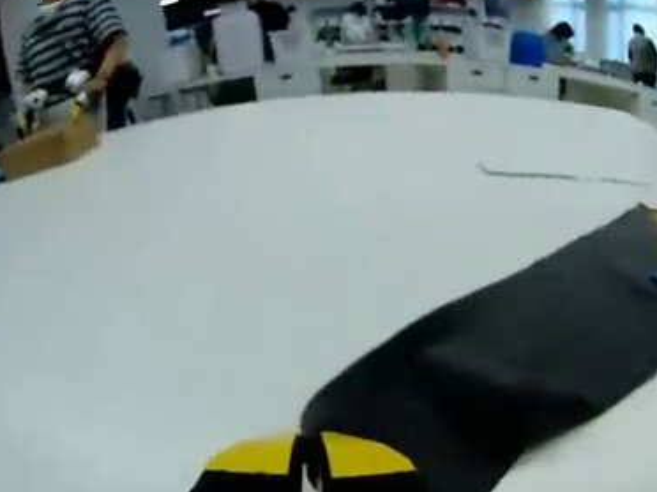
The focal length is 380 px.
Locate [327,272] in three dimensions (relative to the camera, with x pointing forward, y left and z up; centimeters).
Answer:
(27.9, 0.1, -2.0)

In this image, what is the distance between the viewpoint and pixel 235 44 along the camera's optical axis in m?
2.020

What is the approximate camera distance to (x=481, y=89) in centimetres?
207.1

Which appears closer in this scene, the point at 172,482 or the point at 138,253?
the point at 172,482

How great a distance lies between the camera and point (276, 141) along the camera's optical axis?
600 mm

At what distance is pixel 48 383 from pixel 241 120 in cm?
70.1

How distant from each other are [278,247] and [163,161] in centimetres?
40.1

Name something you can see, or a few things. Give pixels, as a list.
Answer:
- grey sleeve (504, 362)

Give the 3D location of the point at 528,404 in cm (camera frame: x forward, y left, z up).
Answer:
(14.4, -9.4, -7.1)

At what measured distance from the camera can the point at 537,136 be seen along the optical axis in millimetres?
563

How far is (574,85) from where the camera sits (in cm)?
271.1

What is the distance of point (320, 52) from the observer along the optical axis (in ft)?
7.023

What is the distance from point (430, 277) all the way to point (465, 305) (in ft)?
0.160

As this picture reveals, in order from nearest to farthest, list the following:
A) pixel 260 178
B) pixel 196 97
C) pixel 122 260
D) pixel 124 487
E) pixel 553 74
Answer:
pixel 124 487, pixel 122 260, pixel 260 178, pixel 553 74, pixel 196 97

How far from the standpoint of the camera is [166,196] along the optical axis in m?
0.449

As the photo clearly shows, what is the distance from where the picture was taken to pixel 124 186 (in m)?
0.520

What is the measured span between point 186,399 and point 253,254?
0.479 feet

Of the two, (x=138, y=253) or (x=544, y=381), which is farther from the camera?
(x=138, y=253)
